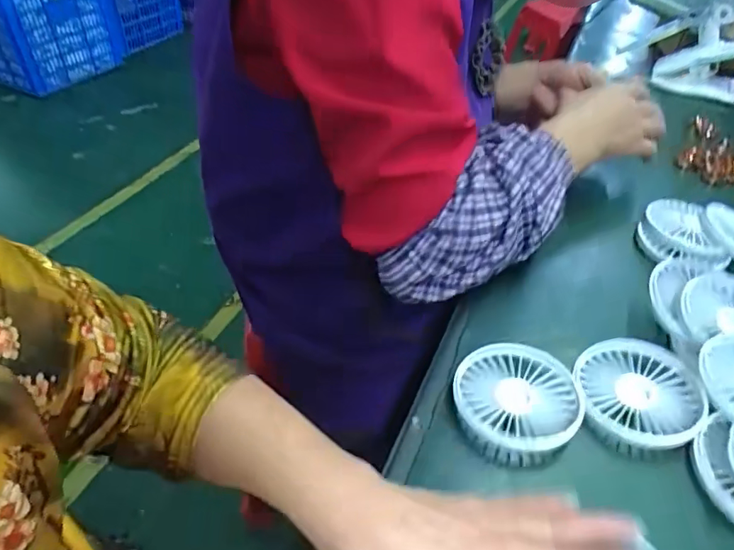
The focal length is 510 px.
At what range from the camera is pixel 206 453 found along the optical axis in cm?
30.2

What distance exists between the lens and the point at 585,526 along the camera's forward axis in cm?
27.2

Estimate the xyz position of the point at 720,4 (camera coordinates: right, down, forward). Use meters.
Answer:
(0.538, -0.411, 0.754)

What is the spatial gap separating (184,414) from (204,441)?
2.1 centimetres

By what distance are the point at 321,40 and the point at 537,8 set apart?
2.426m

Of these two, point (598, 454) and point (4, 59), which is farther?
point (4, 59)

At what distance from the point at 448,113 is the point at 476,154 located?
2.84 inches

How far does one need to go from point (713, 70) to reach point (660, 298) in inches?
23.46

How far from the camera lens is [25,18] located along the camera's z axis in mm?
1627

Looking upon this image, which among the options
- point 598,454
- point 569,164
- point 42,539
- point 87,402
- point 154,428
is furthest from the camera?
point 569,164

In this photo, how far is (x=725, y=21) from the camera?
0.767 m

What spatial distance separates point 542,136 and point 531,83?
0.261 meters

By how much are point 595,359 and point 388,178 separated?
0.702 ft

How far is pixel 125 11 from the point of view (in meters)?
1.883

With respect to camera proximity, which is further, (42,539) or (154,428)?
(154,428)

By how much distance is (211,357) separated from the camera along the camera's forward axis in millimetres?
330

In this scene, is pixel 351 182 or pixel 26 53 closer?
pixel 351 182

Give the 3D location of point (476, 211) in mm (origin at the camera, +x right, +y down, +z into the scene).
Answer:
(86, -49, 394)

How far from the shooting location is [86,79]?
5.984 ft

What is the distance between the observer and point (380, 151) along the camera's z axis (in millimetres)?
367

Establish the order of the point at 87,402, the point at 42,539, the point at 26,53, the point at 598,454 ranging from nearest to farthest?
the point at 42,539 < the point at 87,402 < the point at 598,454 < the point at 26,53

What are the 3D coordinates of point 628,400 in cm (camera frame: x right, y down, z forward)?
(19.0, 9.1, 36.2)

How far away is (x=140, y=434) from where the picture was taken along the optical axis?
31.3 cm
